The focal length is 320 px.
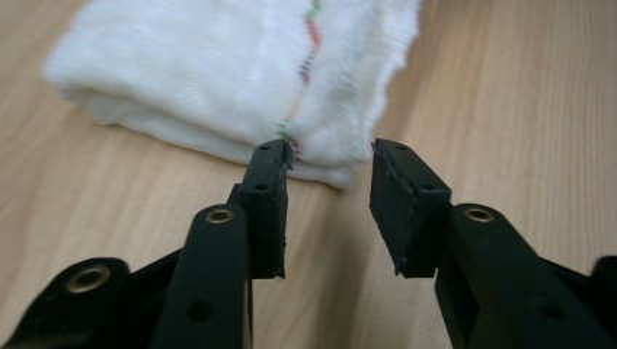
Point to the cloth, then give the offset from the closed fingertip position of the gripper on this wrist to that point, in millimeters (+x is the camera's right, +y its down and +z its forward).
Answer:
(233, 80), offset (-38, -38, 8)

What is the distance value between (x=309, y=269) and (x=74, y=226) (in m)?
0.097

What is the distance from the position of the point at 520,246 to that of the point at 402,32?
8.9 centimetres

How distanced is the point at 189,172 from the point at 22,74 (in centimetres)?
11.2

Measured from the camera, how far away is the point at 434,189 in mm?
72

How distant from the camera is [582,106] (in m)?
0.146

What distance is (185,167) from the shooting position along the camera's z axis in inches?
5.41

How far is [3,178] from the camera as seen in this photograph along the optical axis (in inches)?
5.40

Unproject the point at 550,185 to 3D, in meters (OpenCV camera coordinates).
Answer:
(0.101, 0.004, 0.130)

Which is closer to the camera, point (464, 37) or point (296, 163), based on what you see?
point (296, 163)

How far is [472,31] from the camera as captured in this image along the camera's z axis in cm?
16.8

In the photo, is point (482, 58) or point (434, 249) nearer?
point (434, 249)

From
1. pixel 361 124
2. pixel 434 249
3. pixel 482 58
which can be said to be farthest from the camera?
pixel 482 58

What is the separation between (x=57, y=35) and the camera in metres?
0.174

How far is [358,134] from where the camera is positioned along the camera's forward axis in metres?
0.101

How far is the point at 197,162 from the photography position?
139 millimetres

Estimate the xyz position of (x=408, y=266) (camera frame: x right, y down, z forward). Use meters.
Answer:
(0.025, 0.023, 0.078)

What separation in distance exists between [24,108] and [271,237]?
0.520 ft
